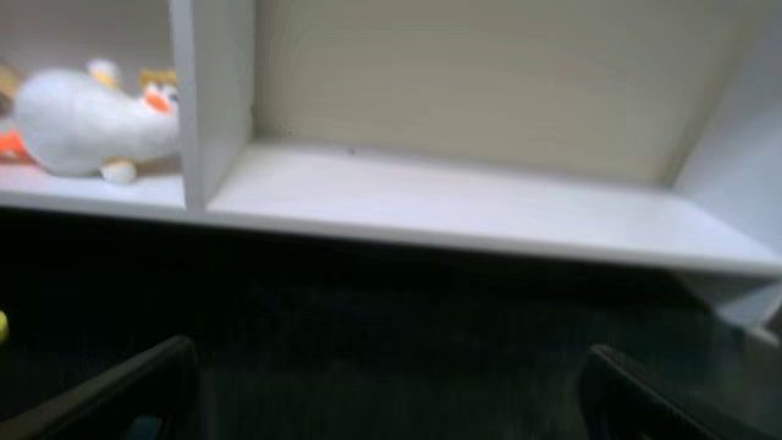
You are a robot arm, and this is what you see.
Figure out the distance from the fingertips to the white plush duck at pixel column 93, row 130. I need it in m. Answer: Roughly 0.288 m
